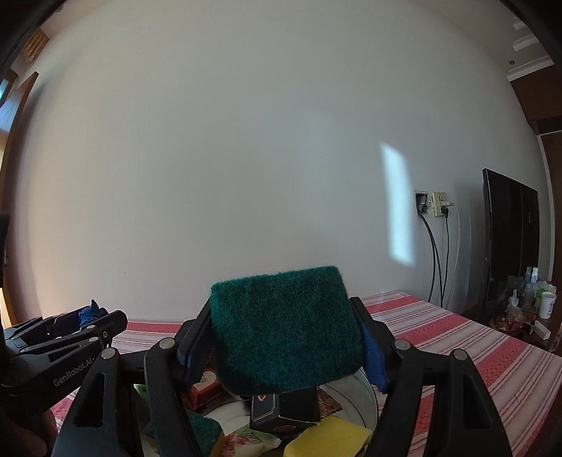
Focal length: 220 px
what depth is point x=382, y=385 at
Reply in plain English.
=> The estimated depth of point x=382, y=385 from the camera is 58 mm.
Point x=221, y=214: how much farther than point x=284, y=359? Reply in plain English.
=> The depth gap between point x=284, y=359 and the farther point x=221, y=214 is 395 mm.
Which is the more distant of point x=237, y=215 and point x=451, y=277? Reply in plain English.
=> From the camera's viewpoint, the farther of point x=237, y=215 and point x=451, y=277 is point x=451, y=277.
